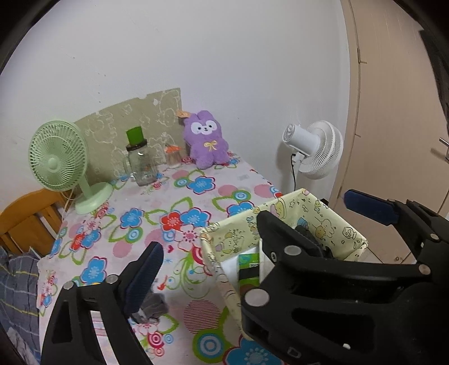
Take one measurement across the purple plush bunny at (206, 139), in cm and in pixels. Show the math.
True size: about 11.8 cm
Endpoints: (189, 145), (221, 134)
Size in the image = sqrt((221 - 189)^2 + (145 - 134)^2) = 34 px
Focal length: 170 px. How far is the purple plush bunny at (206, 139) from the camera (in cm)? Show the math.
Depth = focal length * true size / size in the image = 170 * 11.8 / 34 = 59.0 cm
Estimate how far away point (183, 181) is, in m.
0.523
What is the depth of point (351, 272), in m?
0.046
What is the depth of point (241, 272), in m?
0.243
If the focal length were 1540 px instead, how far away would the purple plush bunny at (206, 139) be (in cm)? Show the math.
Depth = focal length * true size / size in the image = 1540 * 11.8 / 34 = 534.5 cm
